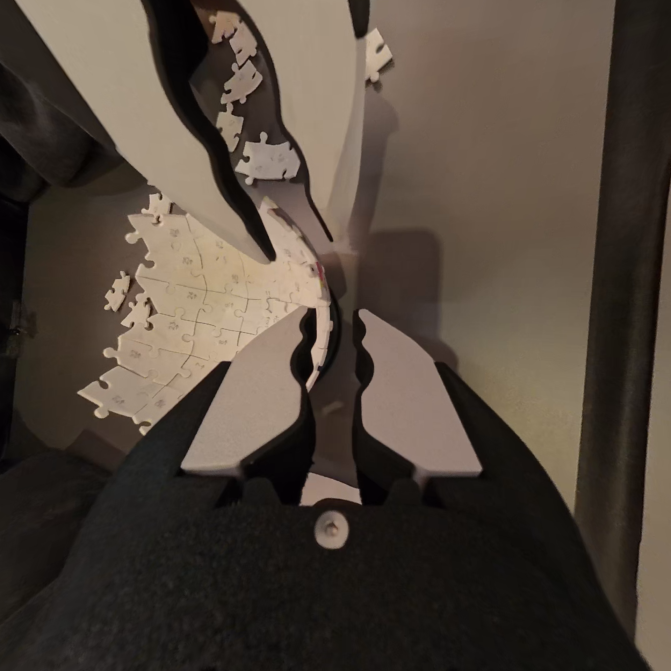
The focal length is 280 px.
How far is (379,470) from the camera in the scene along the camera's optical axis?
7.1 centimetres

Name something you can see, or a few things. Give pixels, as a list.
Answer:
- dark band (632, 254)

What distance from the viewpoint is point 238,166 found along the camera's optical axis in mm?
219

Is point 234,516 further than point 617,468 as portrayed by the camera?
No

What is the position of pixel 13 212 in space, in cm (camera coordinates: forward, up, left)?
(35.8, 15.7, 40.9)

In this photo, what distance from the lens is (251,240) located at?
0.102m

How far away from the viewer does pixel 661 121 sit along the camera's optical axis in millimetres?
125

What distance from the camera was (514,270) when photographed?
0.481 feet

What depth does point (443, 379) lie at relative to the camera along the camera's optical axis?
3.44 inches

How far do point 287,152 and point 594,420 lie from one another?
24.2 centimetres

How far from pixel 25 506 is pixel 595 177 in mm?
398

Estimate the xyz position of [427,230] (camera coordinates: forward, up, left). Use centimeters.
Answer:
(16.4, 6.1, -5.4)

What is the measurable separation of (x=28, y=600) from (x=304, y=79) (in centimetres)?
26.5

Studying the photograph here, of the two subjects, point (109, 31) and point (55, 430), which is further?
point (55, 430)

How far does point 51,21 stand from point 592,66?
8.24 inches

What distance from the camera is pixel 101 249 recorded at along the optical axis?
0.968ft

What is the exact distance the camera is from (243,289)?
18.5cm

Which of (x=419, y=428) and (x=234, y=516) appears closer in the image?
(x=234, y=516)
